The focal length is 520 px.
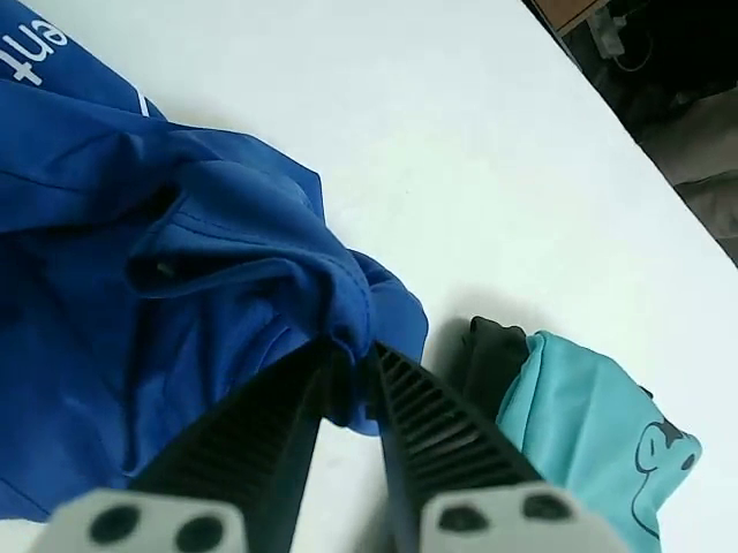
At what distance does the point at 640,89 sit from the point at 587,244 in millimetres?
1626

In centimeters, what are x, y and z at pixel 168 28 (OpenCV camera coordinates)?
(-10.2, -12.0, 25.2)

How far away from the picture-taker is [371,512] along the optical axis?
0.250 m

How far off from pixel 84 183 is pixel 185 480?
5.70 inches

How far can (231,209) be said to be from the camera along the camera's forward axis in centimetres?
16.6

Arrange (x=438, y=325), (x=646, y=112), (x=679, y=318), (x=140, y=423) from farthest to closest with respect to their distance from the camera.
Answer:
(x=646, y=112)
(x=679, y=318)
(x=438, y=325)
(x=140, y=423)

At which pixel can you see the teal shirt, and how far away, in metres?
(582, 432), 0.254 metres

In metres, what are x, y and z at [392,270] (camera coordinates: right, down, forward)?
(0.006, -0.004, 0.283)

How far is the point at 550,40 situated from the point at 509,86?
0.064 meters

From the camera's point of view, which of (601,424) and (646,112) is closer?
(601,424)

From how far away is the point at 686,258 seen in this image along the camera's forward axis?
0.404 m

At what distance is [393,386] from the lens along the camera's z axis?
11.8 cm

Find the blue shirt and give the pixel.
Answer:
(162, 300)

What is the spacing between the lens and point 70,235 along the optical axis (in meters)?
0.188

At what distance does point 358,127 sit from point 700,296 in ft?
0.984

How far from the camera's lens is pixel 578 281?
1.136ft

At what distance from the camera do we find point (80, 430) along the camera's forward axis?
0.174 m

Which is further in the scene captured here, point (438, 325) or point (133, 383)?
point (438, 325)

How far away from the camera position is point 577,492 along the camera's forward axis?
24.7 cm
